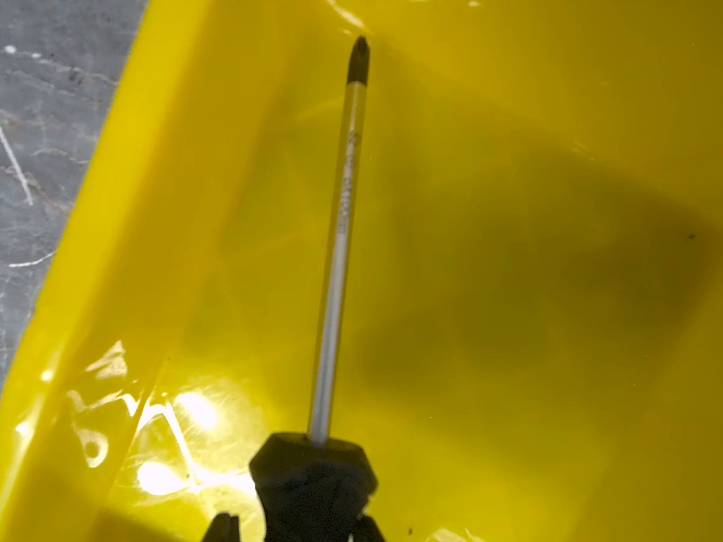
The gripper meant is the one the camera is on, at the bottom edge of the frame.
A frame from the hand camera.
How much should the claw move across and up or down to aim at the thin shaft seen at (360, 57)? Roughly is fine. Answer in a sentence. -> Translate 1 centimetre to the right and 10 centimetres up.
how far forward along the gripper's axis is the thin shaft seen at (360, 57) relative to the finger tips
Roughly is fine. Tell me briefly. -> 6 centimetres ahead.
